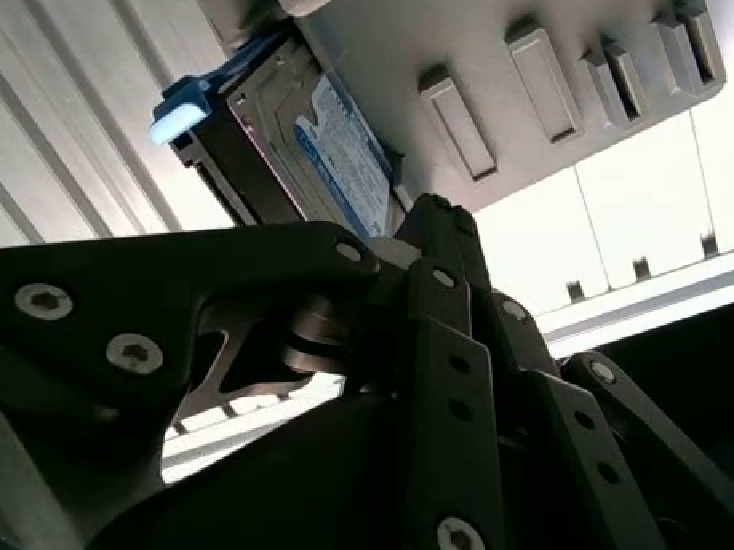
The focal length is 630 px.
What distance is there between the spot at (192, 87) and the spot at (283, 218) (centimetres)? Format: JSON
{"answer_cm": 4.4}

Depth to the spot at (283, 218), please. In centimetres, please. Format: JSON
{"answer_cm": 18.9}

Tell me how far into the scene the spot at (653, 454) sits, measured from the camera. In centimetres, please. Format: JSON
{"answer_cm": 10.3}

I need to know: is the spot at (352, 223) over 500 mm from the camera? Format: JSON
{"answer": false}

